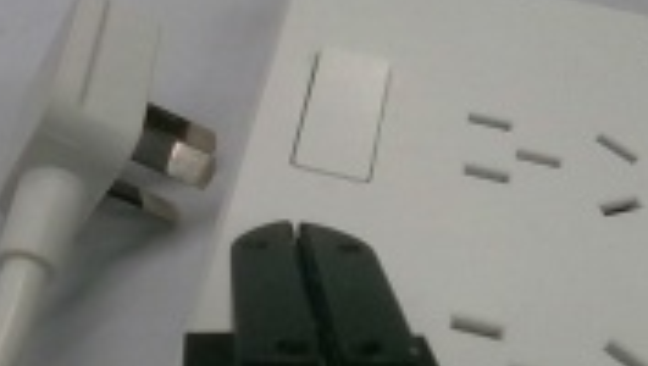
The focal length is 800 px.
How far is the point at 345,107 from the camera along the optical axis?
147 mm

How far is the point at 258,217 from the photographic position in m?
0.12

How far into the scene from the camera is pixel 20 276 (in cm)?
11.5

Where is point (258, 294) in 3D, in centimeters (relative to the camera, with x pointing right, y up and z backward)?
(-0.8, -1.3, -8.8)

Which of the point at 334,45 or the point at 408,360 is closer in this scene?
the point at 408,360

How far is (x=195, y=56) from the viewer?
0.607ft

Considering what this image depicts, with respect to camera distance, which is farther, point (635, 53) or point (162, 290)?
point (635, 53)

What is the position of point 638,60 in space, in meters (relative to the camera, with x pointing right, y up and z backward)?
(0.062, 0.024, -0.170)

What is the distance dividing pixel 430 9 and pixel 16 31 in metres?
0.09

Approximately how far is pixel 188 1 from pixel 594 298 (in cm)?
11.9

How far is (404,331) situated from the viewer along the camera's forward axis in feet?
0.27

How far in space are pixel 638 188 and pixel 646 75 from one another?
31mm

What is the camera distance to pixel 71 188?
0.414ft

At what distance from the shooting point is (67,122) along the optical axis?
0.402 ft

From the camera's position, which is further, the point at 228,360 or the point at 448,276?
the point at 448,276

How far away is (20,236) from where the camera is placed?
0.389 feet
